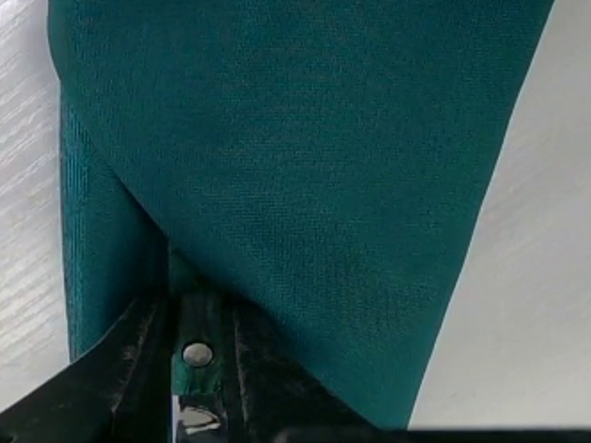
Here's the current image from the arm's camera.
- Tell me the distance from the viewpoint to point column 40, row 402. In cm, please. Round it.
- 8 cm
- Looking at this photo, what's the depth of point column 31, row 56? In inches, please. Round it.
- 5 in
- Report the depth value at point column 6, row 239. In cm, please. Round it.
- 14 cm
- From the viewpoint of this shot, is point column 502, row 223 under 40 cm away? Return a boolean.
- true
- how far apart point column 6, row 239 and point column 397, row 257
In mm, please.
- 83 mm
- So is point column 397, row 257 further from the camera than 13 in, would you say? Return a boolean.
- false
